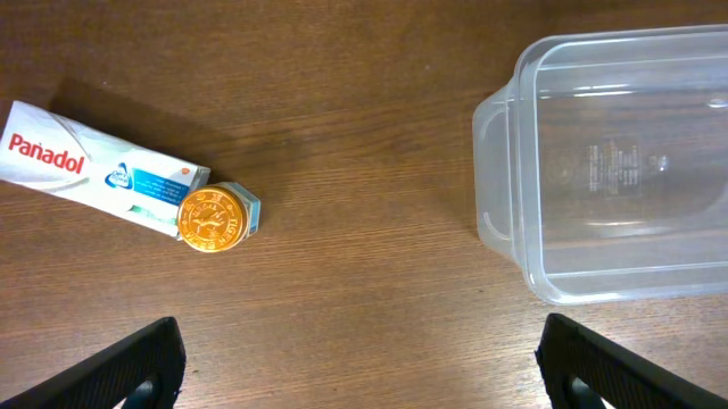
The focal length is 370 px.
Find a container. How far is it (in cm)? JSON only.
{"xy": [600, 131], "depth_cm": 28.1}
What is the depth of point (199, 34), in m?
0.258
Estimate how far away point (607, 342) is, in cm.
7.6
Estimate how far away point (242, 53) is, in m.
0.261
